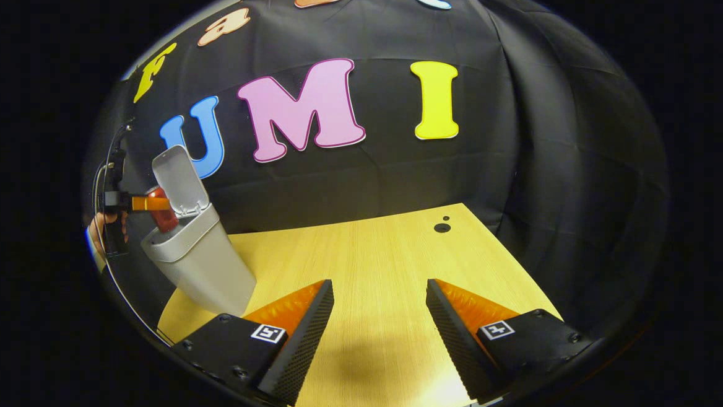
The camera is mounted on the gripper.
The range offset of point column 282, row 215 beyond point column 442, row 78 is 26 cm.
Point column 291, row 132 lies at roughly 51 cm from the camera.
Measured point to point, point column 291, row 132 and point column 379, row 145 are 26 cm apart.
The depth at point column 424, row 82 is 43 cm.
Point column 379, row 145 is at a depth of 55 cm.
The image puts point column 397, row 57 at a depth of 39 cm.
